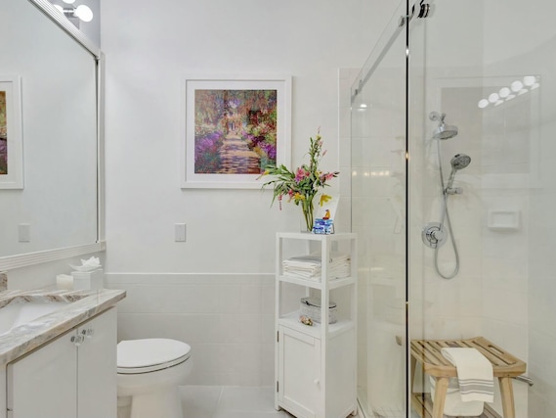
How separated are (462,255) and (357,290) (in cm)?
79

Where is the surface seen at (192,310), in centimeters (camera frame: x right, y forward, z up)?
(-55, 197, -66)

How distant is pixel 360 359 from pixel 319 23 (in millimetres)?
2050

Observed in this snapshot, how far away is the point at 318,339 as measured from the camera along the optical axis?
153 cm

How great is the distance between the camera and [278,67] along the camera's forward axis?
6.45 ft

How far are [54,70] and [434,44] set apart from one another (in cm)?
181

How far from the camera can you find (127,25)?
1.97 m

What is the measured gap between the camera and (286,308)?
1971 millimetres

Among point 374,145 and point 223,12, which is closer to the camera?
point 374,145

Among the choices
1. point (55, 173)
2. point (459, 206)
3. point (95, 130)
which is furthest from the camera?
point (95, 130)

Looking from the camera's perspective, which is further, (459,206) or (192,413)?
(192,413)

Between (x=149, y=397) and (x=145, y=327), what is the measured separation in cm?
58

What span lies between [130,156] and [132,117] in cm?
25

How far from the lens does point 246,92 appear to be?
196cm

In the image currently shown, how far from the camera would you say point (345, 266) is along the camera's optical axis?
67.4 inches

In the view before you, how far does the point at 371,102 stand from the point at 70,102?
168 centimetres

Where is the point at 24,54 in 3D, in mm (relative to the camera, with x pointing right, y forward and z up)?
(-1173, 1399, 716)

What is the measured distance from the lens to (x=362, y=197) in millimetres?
1818

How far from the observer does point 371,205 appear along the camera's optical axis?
1681 millimetres

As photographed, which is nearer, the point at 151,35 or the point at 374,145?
the point at 374,145

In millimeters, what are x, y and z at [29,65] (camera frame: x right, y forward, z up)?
(-1170, 1424, 677)

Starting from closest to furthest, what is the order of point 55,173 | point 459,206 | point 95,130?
point 459,206
point 55,173
point 95,130

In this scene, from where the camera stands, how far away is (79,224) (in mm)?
1782
